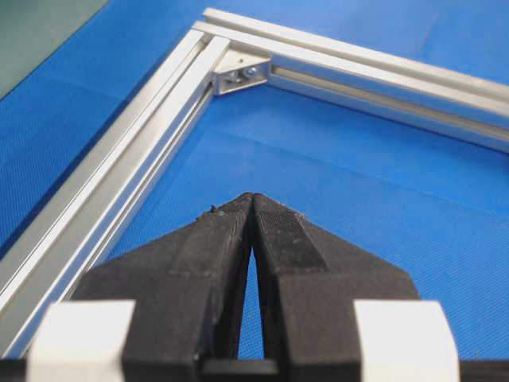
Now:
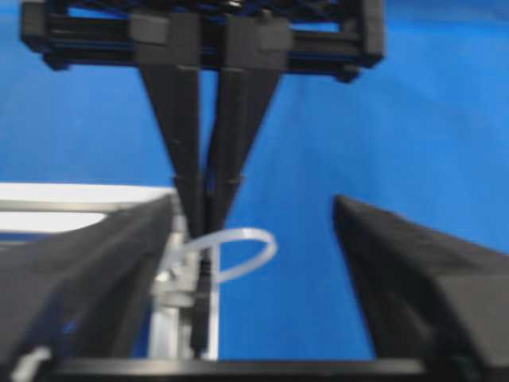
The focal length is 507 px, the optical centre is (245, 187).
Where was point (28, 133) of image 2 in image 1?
[440, 52]
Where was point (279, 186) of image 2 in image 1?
out of view
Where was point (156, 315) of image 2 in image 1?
out of view
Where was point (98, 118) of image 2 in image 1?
[497, 55]
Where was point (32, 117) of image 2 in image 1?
[442, 42]
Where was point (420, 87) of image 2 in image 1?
out of view
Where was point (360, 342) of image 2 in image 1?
out of view
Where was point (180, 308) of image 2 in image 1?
out of view
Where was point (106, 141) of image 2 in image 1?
[507, 73]
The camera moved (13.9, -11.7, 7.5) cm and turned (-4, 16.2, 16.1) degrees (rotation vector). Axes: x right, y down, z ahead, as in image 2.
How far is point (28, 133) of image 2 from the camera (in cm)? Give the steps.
Same point in image 1: (440, 52)
Lens distortion: small
Corrected for the turn = (440, 52) rotated by (4, -16.2, -16.1) degrees = (245, -6)
Parallax in x = 245 − 28 = 217 px
Pixels from centre = 245 − 245 = 0 px
Depth = (focal length × move right − pixels from centre × move ahead) / parallax = (507 × 13.9 − 0 × 7.5) / 217 = (7047.3 − 0) / 217 = 7047.3 / 217 = 32.5 cm
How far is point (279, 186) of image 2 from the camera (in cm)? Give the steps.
Same point in image 1: out of view, so can't triangulate
Depth ≈ 31.2 cm
